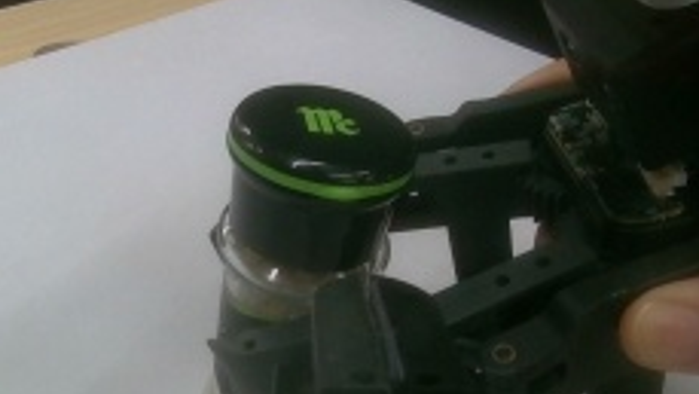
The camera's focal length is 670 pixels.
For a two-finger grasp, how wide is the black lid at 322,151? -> 35 mm.
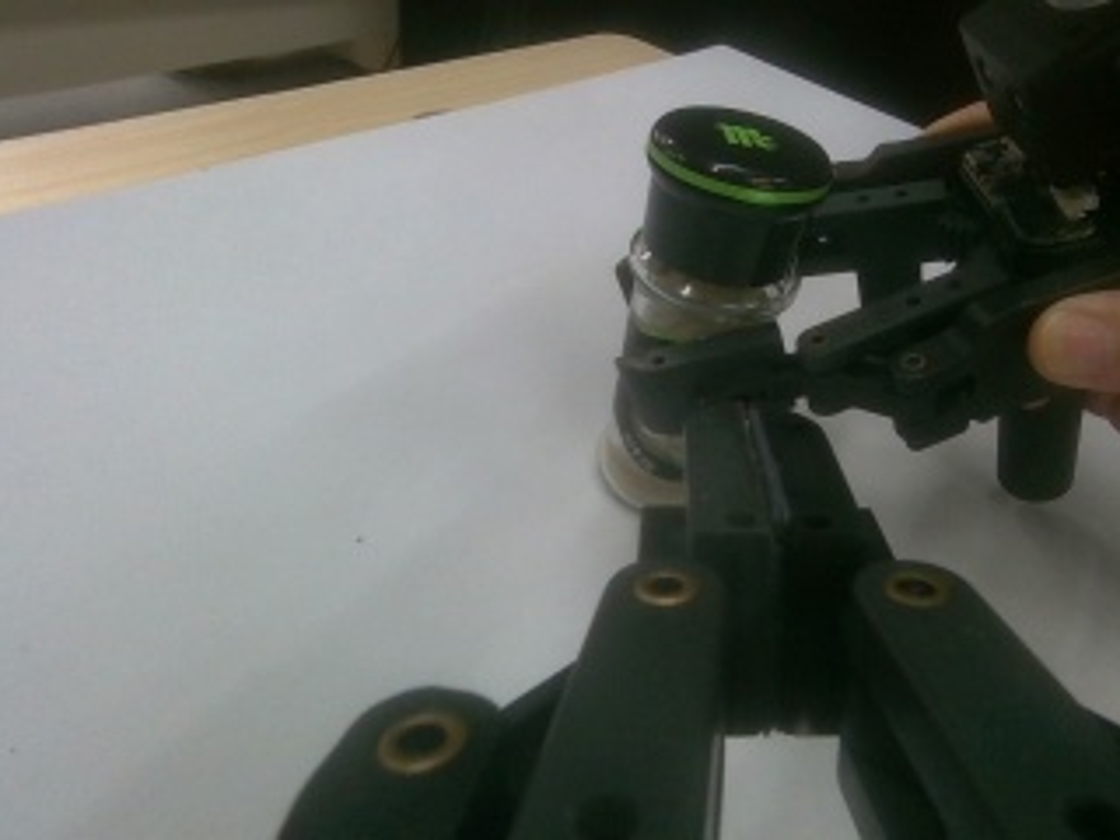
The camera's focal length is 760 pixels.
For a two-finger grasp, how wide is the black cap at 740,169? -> 35 mm.
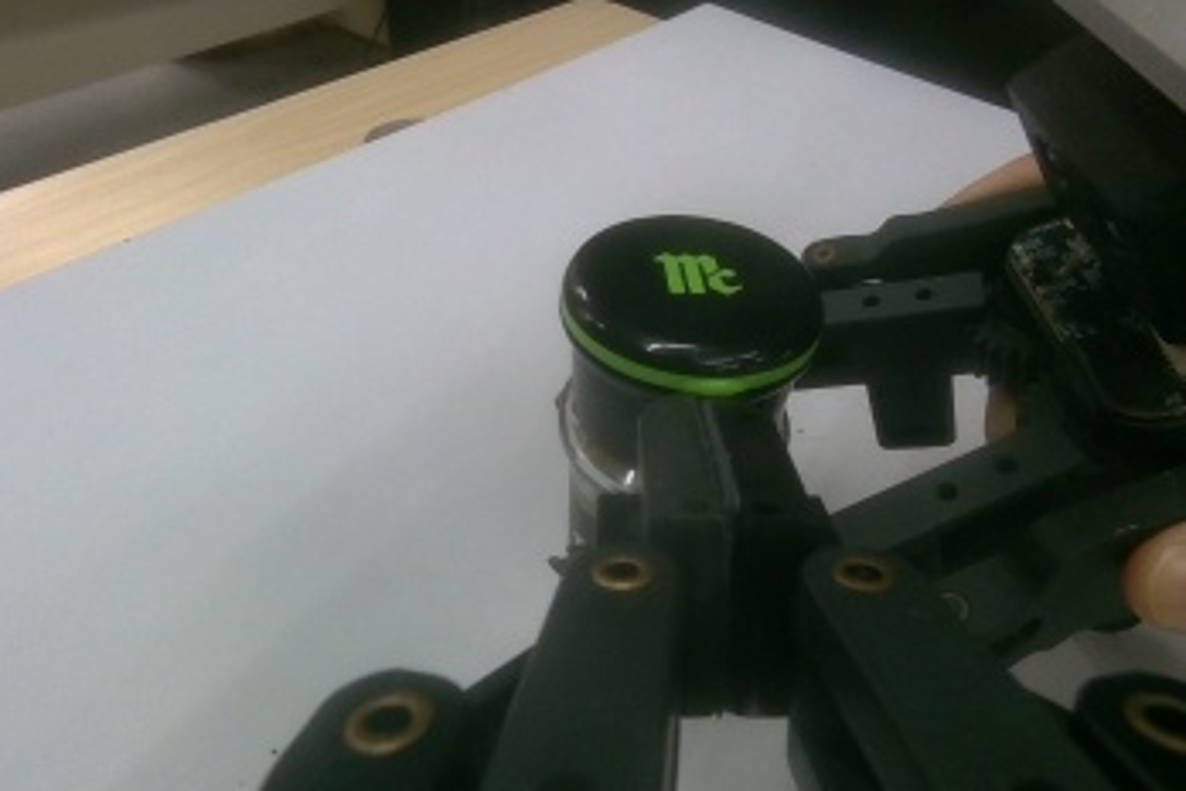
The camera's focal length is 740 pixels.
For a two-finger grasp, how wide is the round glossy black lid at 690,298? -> 33 mm.
